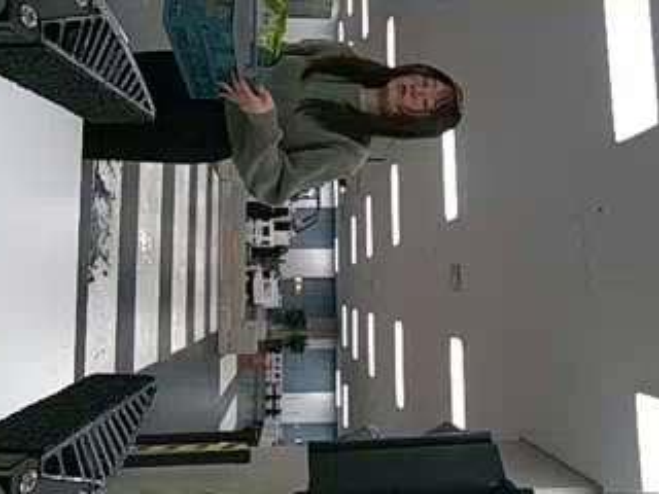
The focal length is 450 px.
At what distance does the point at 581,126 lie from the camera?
249.5 centimetres

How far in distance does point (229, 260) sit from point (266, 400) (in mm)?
4572

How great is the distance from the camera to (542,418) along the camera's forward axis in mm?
2878

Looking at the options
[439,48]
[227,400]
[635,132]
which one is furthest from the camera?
[227,400]

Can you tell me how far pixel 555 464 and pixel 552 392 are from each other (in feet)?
1.330

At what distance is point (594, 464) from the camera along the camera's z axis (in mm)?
2383

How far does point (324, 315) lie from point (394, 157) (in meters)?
4.359

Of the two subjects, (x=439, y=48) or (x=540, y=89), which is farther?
(x=439, y=48)

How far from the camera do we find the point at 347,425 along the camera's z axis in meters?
9.803

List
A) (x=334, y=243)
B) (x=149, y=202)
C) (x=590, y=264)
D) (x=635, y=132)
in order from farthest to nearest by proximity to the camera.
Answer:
(x=334, y=243) > (x=149, y=202) > (x=590, y=264) > (x=635, y=132)

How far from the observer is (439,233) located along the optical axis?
4877mm

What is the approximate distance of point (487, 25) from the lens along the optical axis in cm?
373.9

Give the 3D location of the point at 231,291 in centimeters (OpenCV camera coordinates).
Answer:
(-155.2, 70.1, 706.0)

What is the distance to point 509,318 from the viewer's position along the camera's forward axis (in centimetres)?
332.2

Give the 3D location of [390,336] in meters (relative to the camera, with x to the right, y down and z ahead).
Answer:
(1.000, 1.485, 7.446)

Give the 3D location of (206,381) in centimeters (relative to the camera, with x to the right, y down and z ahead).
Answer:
(-154.0, 169.4, 557.8)

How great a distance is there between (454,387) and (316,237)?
5996 millimetres

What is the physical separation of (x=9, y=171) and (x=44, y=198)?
85mm

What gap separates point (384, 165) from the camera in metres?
7.626

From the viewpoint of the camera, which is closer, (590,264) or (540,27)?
(590,264)

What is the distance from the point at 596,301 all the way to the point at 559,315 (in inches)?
13.71

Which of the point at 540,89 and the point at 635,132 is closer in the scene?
the point at 635,132

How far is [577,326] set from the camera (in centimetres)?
253.1
